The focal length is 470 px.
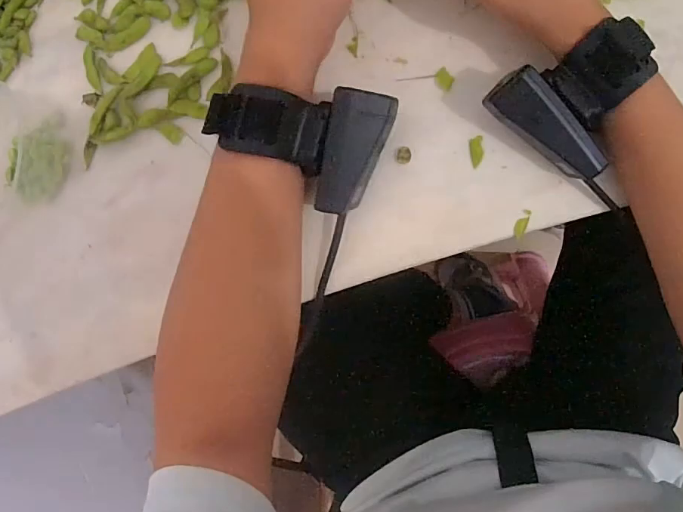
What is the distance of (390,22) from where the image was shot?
0.26 m

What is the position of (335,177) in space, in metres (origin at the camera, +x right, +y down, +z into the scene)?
(-0.003, -0.043, 0.249)

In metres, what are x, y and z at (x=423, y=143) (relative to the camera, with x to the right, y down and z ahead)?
(0.047, -0.068, 0.269)

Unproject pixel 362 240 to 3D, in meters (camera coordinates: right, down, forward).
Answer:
(0.013, -0.010, 0.286)

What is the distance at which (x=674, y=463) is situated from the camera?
320mm

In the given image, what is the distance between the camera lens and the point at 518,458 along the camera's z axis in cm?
33.9

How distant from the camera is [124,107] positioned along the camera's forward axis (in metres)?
0.30

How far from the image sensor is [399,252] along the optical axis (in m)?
0.28

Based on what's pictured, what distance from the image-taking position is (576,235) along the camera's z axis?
0.48m

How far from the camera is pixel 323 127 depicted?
242 millimetres

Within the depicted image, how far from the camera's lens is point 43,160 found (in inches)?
12.77

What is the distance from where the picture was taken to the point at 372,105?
0.780 ft
